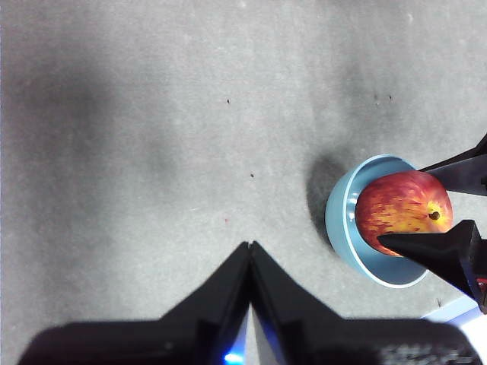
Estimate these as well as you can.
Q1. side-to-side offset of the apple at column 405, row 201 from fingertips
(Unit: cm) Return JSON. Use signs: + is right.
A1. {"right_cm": 12.8}

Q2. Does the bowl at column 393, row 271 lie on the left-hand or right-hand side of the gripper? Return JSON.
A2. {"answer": "right"}

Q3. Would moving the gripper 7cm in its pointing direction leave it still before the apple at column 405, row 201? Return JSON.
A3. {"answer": true}

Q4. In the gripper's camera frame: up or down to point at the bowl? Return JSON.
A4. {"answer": "down"}

